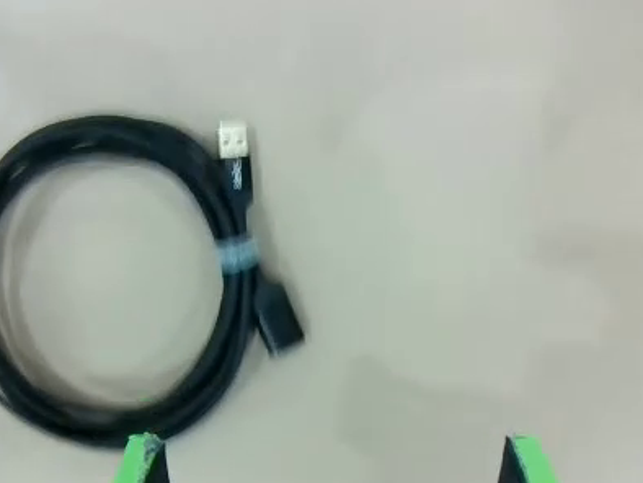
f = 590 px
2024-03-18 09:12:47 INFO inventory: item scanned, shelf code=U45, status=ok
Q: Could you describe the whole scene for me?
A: A looped black cable with a metal-tipped connector lies on a plain, pale surface, held together by a light blue band. Two gripper tips poke in at the bottom edge, and the right side of the surface is empty. The picture is a little blurry.
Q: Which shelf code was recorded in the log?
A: U45
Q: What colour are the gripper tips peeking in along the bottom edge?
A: Bright green and black
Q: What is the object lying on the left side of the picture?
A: A coiled USB cable
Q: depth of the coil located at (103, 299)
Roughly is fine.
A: 26 cm.
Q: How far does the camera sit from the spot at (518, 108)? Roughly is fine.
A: 25 cm.
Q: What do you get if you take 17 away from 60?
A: 43
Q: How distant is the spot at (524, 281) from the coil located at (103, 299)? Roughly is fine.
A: 19 cm.
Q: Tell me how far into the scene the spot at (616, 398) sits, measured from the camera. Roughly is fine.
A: 26 cm.
